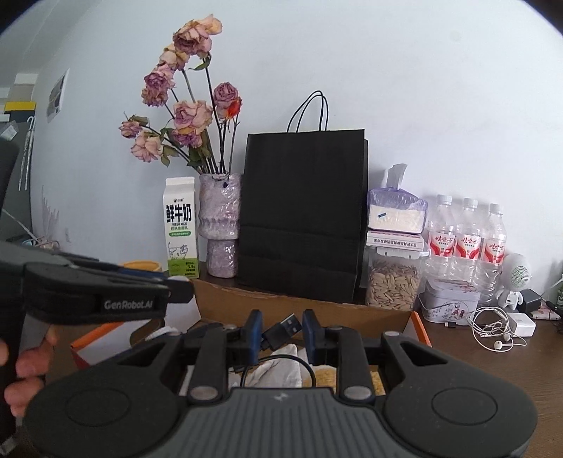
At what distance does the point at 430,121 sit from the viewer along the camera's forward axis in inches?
17.59

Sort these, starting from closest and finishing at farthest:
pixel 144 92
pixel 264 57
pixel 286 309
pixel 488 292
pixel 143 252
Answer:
pixel 286 309
pixel 488 292
pixel 144 92
pixel 264 57
pixel 143 252

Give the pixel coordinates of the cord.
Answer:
[281,356]

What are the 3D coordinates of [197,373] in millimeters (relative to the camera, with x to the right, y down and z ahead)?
(-23, 32, 63)

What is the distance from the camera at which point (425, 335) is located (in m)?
0.237

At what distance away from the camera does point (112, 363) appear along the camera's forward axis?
6.0 centimetres

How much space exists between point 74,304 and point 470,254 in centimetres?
58.4

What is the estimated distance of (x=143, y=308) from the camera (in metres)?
0.118

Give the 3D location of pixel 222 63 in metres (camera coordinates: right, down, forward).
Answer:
(-0.174, -0.554, 0.599)

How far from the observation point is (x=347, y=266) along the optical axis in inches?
18.70

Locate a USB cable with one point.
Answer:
(283, 326)

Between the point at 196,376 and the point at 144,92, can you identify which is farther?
the point at 144,92

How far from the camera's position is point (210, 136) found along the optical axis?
22.15 inches

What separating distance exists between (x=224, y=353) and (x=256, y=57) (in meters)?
0.743

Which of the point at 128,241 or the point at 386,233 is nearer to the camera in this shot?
the point at 386,233

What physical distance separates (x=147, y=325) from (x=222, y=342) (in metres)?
0.266

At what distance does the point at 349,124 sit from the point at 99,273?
0.562 m

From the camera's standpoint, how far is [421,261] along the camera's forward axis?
0.417 meters

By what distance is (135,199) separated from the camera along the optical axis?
0.849m
